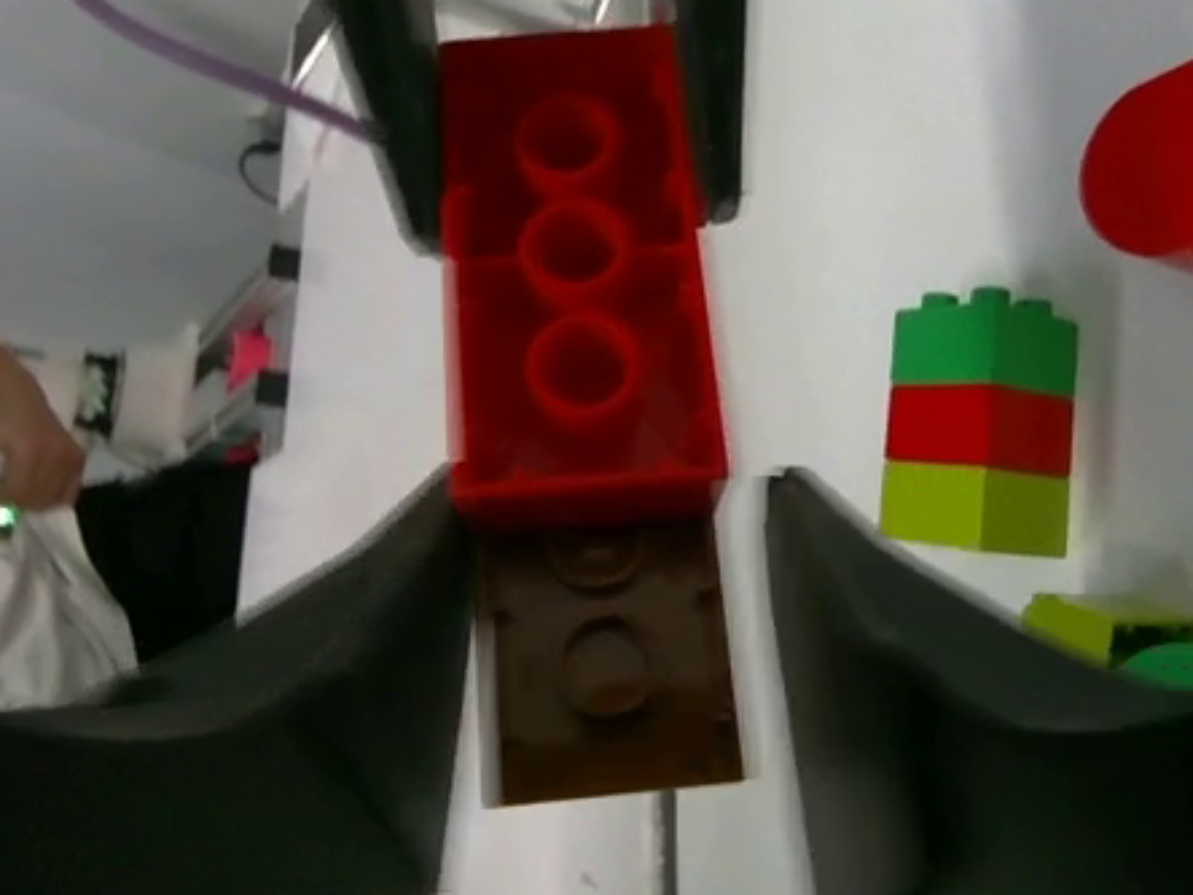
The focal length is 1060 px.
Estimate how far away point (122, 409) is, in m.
1.031
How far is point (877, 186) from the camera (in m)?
0.326
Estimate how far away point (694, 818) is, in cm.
34.9
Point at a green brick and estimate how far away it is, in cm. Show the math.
Position in the image: (1008, 339)
Edges: (896, 331), (1076, 346)
Apparent span = √((1076 - 896)² + (346 - 331)²) = 181 px
True span ≈ 4.2 cm
Distance = focal length × true span / apparent span = 1060 × 4.2 / 181 = 24.6 cm
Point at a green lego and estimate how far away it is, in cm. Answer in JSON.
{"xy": [1102, 627], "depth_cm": 20.9}
